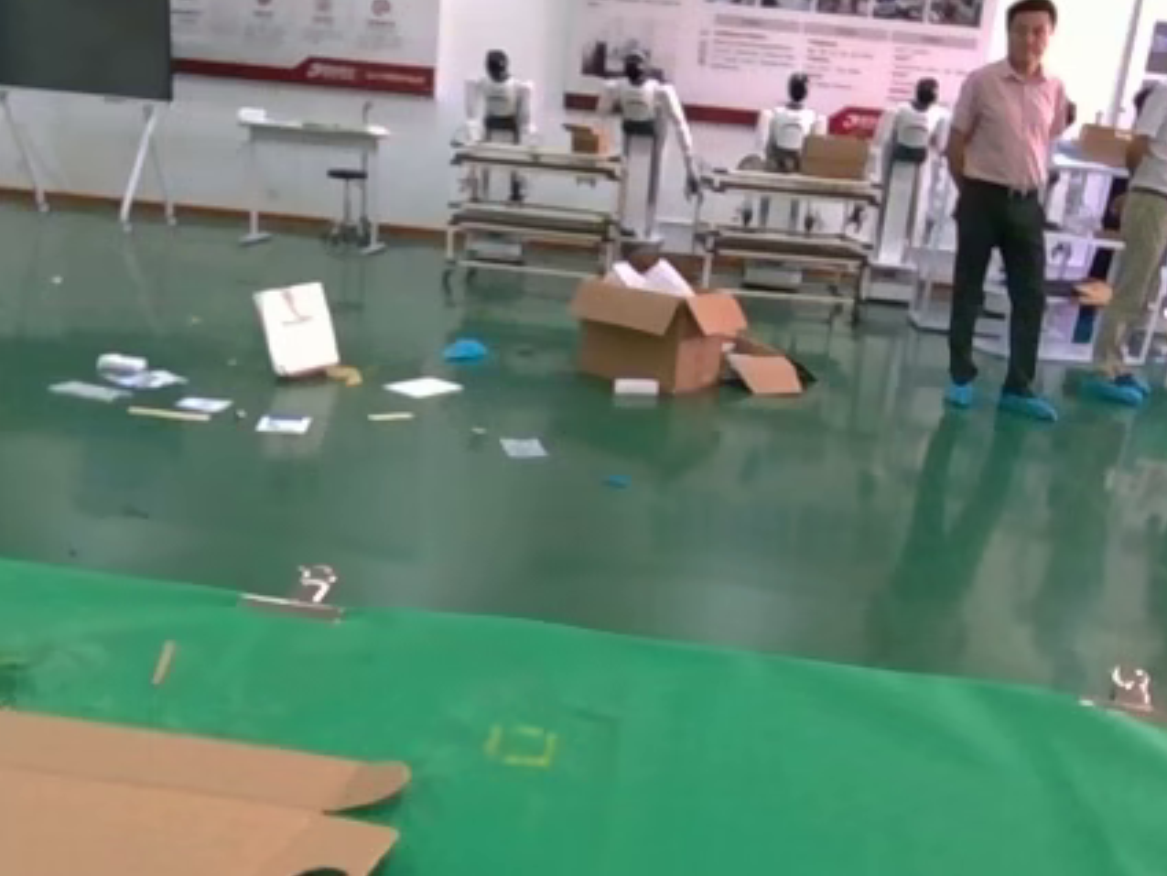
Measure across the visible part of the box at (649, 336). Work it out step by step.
Real span ~ 58.2 cm
Opposite edges: (580, 329), (722, 345)
Span in pixels = sqrt((722 - 580)**2 + (345 - 329)**2) = 143 px
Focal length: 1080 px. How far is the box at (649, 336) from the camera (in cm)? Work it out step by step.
Distance from the camera = focal length * real span / span in pixels = 1080 * 58.2 / 143 = 439.6 cm
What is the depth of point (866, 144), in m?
5.905
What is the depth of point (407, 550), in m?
2.823
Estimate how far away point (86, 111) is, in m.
6.147
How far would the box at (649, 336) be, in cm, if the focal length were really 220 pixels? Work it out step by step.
Distance from the camera = focal length * real span / span in pixels = 220 * 58.2 / 143 = 89.5 cm
